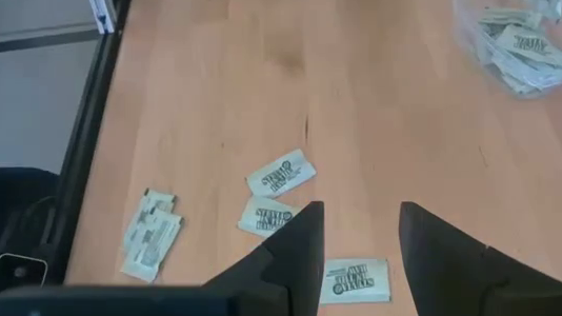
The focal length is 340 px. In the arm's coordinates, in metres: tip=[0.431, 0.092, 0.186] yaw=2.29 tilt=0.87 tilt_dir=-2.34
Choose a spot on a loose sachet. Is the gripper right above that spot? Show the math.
Loose sachet: at (356, 282)
Where the gripper would land: (358, 303)
Gap right in the picture ≈ -0.001 m
Gap up in the picture ≈ 0.017 m
Picture right, in the arm's axes = (cos(yaw), sin(yaw)) = (cos(2.29), sin(2.29)) = (-0.659, 0.752)
Picture up, in the arm's axes = (-sin(yaw), cos(yaw)) = (-0.752, -0.659)
Move = gap right × picture right + gap up × picture up = -0.001 × (-0.659, 0.752) + 0.017 × (-0.752, -0.659) = (-0.012, -0.012) m
Target = tip + move = (0.431, 0.092) + (-0.012, -0.012) = (0.419, 0.080) m
Length of the move = √((-0.012)² + (-0.012)²) = 0.017 m
Lined up (within 0.02 m)? 0.017 < 0.02, so yes
